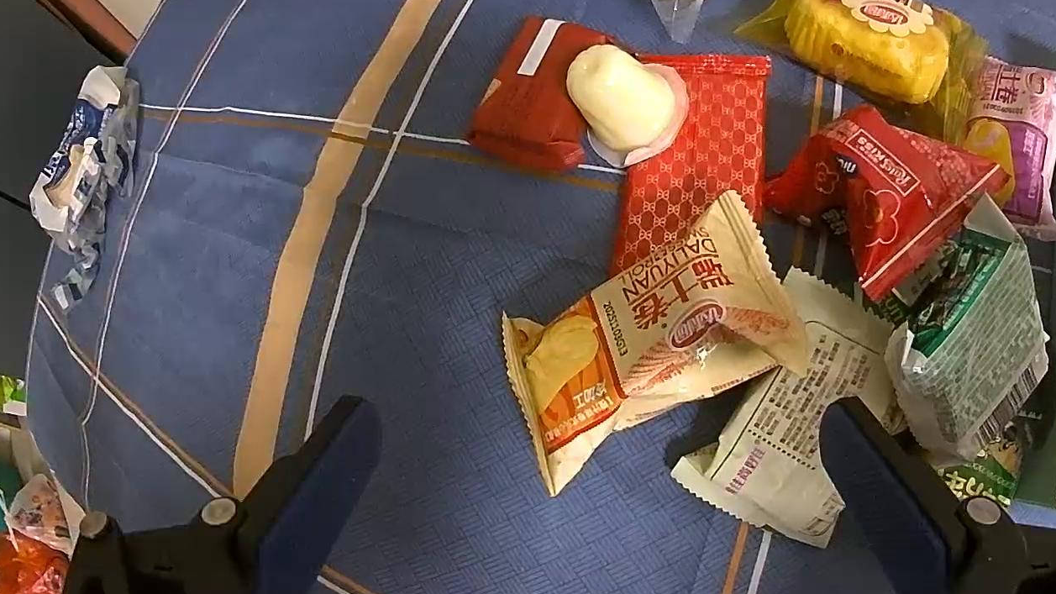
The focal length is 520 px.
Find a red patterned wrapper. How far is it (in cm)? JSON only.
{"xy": [698, 155], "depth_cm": 20.1}
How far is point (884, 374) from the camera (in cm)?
14.7
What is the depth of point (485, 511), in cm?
18.2
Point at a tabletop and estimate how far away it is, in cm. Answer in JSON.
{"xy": [450, 559], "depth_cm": 17.7}
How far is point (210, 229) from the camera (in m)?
0.24
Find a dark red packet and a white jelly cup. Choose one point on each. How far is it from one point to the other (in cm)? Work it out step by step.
Dark red packet: at (530, 97), depth ≈ 20.5 cm
White jelly cup: at (622, 97), depth ≈ 18.8 cm
Offset across the image ≈ 3.8 cm
Depth offset = 20.5 − 18.8 = 1.7 cm
Straight-line distance = √(offset across the image² + depth offset²) = √(3.8² + 1.7²) = 4.2 cm
